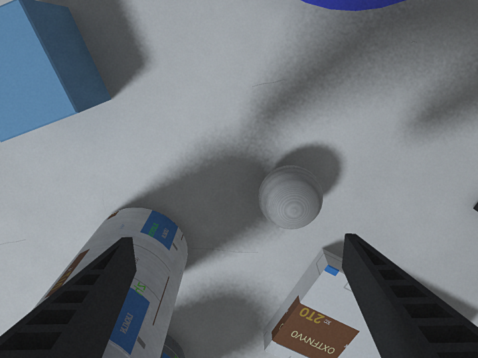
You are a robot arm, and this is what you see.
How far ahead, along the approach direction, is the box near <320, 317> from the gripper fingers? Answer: About 70 mm.
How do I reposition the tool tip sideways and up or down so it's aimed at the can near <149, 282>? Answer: Left 46 mm / down 30 mm.
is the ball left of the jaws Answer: No.
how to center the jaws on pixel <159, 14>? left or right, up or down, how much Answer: Left 45 mm / up 101 mm.
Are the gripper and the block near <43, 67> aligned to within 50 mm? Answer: No.
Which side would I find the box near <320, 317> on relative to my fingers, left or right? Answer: Right.
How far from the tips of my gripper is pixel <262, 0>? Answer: About 143 mm.
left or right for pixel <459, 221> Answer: Right.
